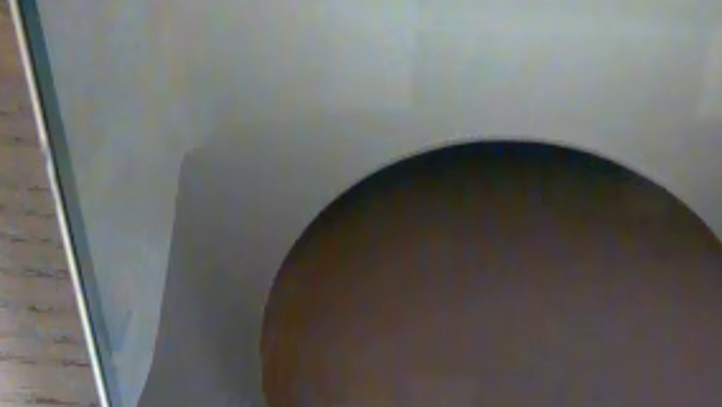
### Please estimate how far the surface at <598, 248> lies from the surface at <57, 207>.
Approximately 2 in

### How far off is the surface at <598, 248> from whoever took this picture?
Approximately 3 in

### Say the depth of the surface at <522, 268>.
Approximately 3 in

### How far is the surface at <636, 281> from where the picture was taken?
Approximately 3 in

